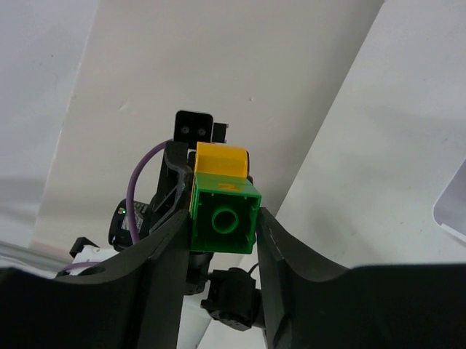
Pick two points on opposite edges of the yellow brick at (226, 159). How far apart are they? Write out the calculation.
True size ≈ 3.1 cm
Edge pixels: (196, 156), (247, 162)
Size in pixels = √((247 - 196)² + (162 - 156)²) = 51 px
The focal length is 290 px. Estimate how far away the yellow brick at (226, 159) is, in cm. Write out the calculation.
Depth = focal length · true size / size in pixels = 290 · 3.1 / 51 = 17.6 cm
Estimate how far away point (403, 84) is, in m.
0.437
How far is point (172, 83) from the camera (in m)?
0.656
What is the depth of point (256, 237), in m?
0.134
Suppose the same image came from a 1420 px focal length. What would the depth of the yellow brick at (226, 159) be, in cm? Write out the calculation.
Depth = focal length · true size / size in pixels = 1420 · 3.1 / 51 = 86.3 cm
